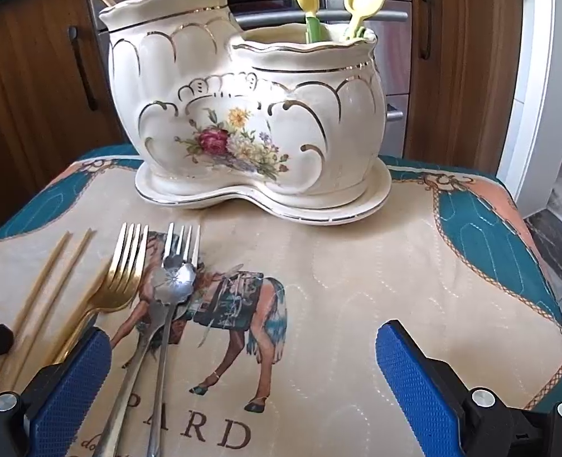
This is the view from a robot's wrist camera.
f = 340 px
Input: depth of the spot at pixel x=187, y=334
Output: 6.5 in
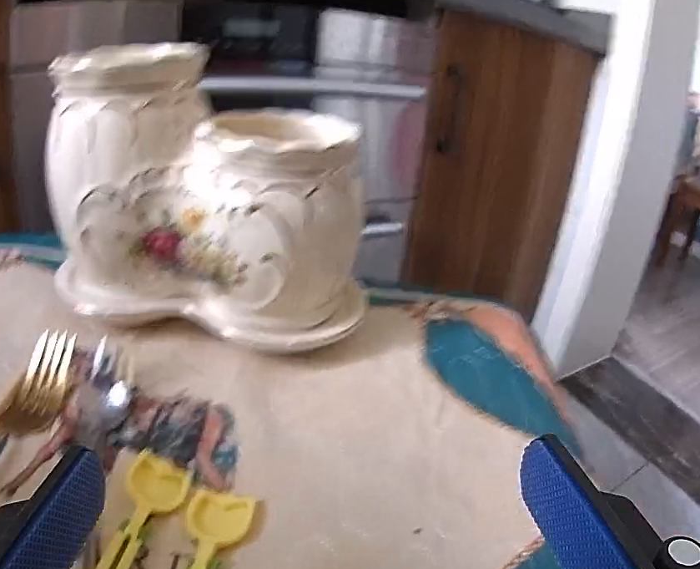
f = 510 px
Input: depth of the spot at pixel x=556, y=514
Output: 3.7 in
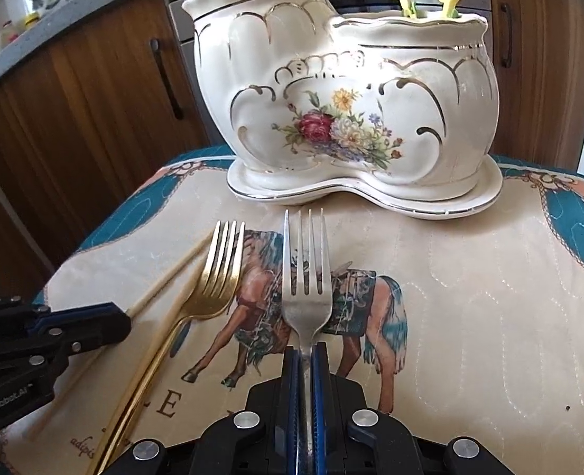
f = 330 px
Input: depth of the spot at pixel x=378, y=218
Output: 7.6 in
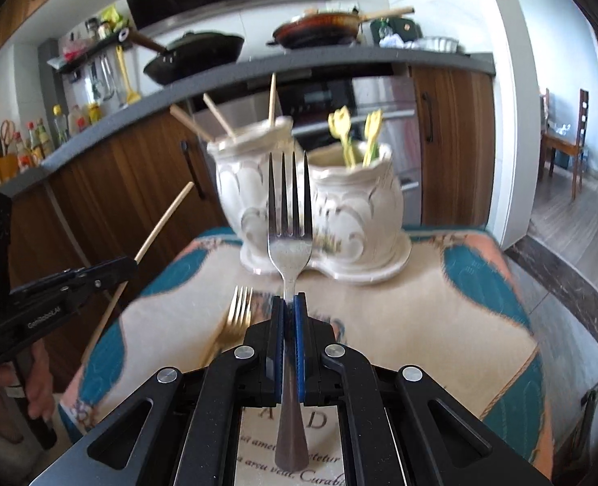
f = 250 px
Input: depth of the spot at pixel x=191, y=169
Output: 20.5 in
